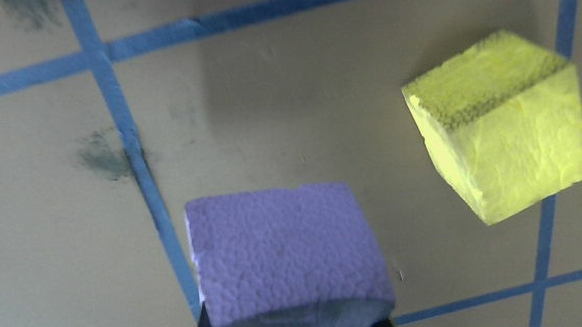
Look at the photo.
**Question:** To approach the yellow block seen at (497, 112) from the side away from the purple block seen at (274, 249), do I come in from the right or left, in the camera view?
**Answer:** right

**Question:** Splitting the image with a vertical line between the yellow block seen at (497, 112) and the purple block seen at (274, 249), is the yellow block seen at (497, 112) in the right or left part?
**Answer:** right

